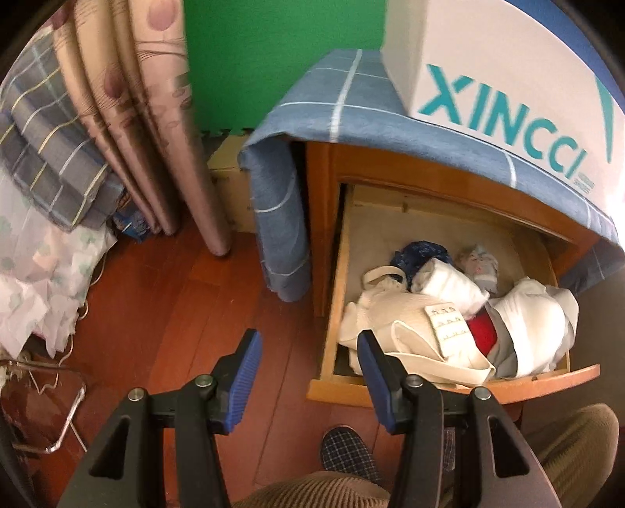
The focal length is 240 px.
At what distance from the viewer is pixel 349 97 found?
14.3 centimetres

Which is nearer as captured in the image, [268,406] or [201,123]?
[268,406]

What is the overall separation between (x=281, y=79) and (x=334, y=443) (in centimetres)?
81.6

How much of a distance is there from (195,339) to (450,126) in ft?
2.097

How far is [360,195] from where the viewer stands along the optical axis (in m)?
0.374

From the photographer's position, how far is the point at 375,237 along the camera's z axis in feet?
1.167

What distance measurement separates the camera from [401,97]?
0.145 m

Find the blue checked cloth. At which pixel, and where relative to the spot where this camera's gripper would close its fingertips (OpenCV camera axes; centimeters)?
(352, 102), offset (3.0, -15.0, 0.6)

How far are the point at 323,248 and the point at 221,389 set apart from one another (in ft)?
0.904

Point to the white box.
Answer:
(508, 78)

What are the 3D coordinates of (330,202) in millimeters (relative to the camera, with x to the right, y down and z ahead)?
(24, -73, 260)

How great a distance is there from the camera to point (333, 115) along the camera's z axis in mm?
124

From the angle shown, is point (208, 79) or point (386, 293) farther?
point (208, 79)

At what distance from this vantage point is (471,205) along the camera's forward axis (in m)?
0.208

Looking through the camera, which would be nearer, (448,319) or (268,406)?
(448,319)

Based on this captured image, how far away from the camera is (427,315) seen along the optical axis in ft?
0.641

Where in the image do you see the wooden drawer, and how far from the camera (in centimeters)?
[336,297], 23.9 centimeters

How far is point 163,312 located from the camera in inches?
23.07

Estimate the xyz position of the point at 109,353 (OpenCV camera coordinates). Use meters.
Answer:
(-0.609, 0.261, 0.512)

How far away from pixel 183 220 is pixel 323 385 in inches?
31.21
